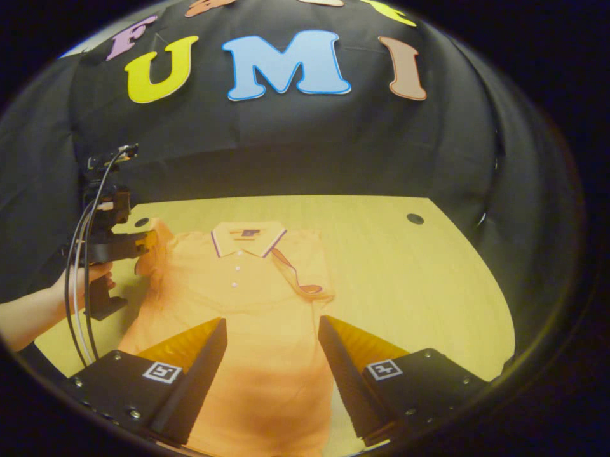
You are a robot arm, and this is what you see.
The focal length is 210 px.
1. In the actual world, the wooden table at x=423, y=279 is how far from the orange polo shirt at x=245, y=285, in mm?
347 millimetres
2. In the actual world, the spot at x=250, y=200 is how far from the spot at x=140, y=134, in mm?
500 millimetres
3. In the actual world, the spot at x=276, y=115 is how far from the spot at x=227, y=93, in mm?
169 millimetres
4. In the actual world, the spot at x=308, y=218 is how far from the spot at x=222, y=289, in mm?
294 millimetres
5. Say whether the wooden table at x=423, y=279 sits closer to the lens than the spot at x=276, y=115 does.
Yes
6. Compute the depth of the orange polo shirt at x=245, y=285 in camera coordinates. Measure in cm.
33.3 centimetres
